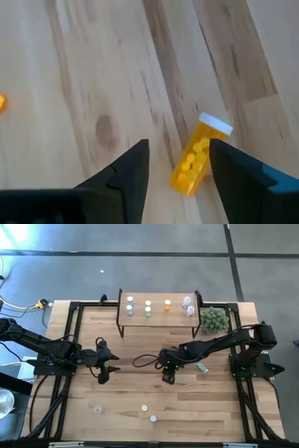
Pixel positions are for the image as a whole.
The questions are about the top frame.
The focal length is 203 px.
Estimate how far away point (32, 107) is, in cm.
20.1
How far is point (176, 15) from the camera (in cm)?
18.3
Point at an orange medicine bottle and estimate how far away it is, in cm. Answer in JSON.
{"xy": [200, 155], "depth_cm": 15.6}
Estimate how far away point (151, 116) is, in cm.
17.9
